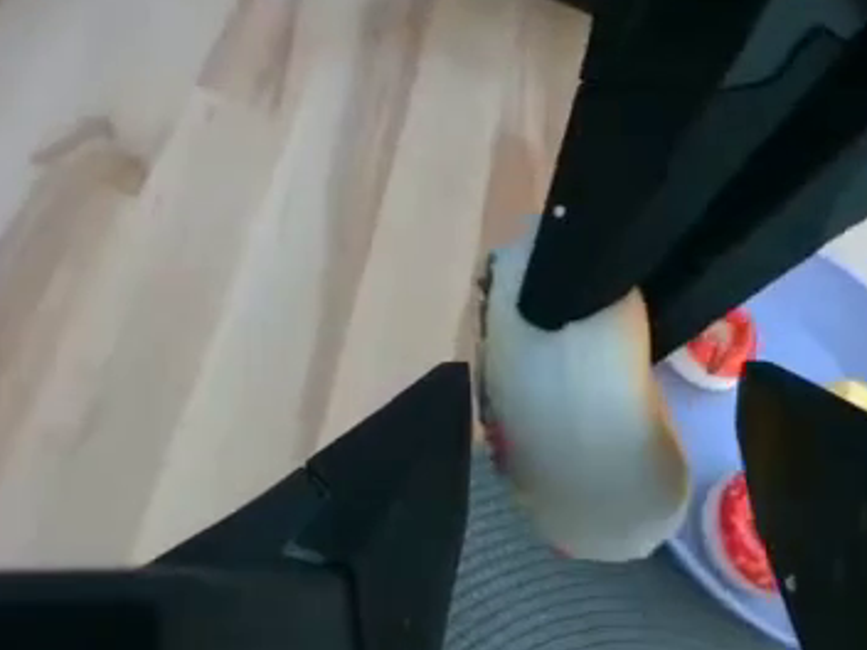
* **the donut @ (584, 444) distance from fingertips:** 0.8cm
